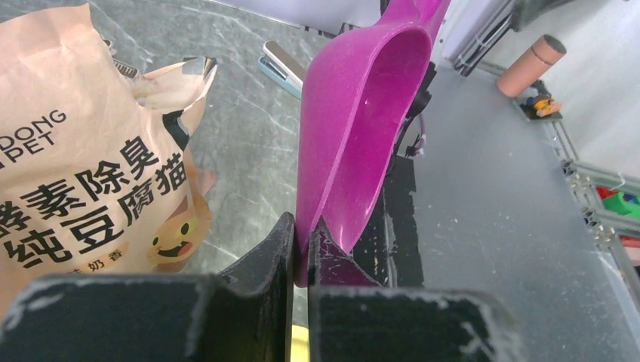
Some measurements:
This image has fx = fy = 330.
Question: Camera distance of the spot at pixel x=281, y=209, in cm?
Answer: 44

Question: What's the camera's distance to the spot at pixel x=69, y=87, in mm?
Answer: 173

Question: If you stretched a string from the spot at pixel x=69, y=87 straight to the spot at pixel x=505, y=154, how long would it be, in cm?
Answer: 71

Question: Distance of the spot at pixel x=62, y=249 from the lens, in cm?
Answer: 19

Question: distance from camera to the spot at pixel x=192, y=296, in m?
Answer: 0.03

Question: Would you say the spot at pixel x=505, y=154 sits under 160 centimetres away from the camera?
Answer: yes

